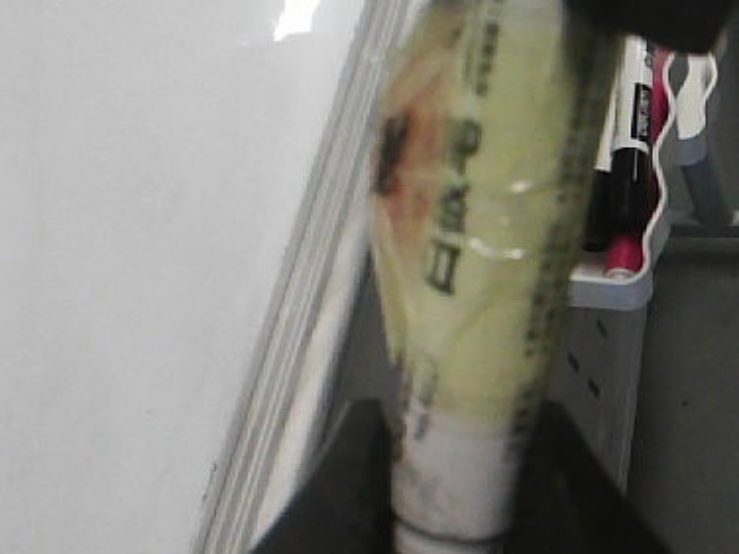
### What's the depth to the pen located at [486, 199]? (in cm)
9.5 cm

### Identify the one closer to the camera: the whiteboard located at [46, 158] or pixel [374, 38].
The whiteboard located at [46, 158]

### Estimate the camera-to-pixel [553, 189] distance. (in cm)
9.5 cm

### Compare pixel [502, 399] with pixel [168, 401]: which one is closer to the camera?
Pixel [502, 399]

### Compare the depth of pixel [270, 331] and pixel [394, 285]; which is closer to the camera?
Pixel [394, 285]

